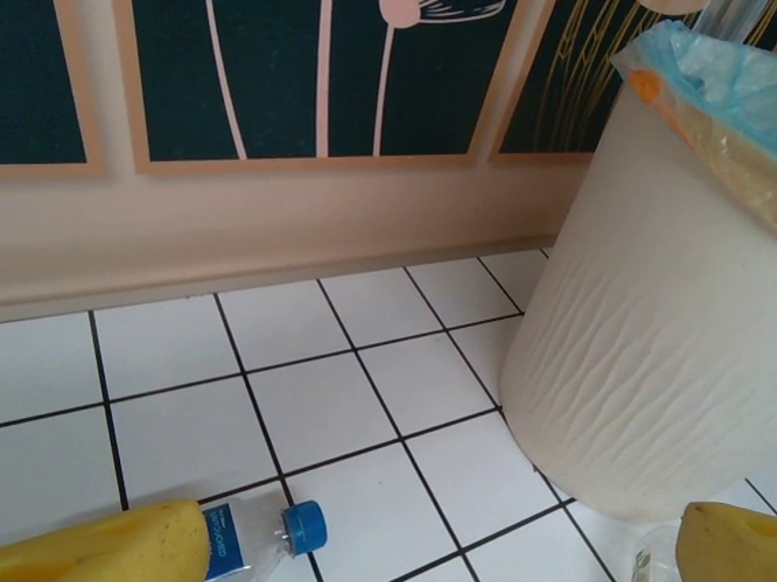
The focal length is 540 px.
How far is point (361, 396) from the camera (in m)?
0.461
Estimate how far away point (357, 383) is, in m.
0.470
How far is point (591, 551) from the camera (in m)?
0.416
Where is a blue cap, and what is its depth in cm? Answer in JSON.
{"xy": [306, 528], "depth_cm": 33.2}
